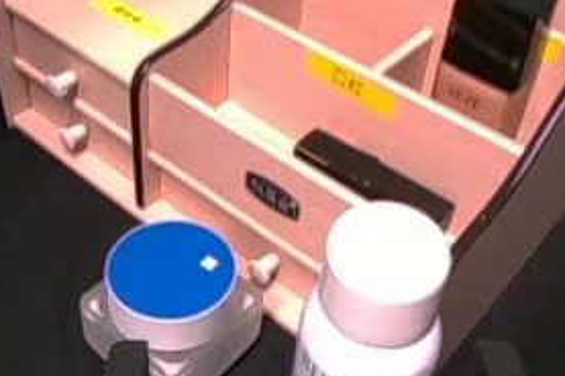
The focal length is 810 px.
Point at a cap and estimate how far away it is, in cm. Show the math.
Location: (386, 250)
Edges: (373, 346), (396, 203)
Apparent size = sqrt((396 - 373)**2 + (346 - 203)**2) = 145 px
Actual size ~ 4.1 cm
Distance from the camera = focal length * actual size / apparent size = 810 * 4.1 / 145 = 22.9 cm
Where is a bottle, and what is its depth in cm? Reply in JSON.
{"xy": [368, 348], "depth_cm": 22.7}
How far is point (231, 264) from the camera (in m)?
0.329
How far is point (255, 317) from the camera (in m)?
0.347
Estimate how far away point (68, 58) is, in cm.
40.8
